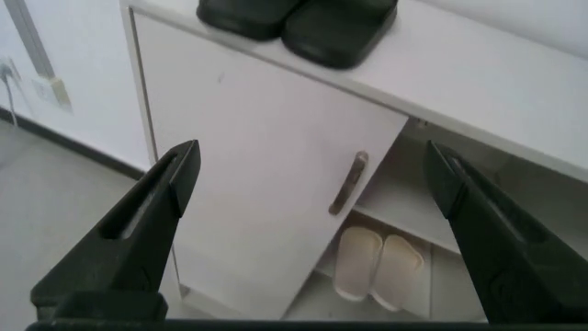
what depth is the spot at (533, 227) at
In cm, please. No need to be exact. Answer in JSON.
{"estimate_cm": 8}
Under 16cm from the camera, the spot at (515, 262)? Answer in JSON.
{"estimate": true}
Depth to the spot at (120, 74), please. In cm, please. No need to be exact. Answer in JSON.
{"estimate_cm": 61}
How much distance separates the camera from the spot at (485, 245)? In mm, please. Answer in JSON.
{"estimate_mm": 85}
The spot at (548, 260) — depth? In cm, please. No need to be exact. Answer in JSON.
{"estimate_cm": 7}
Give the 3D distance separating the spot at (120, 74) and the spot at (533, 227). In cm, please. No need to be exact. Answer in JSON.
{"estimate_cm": 71}
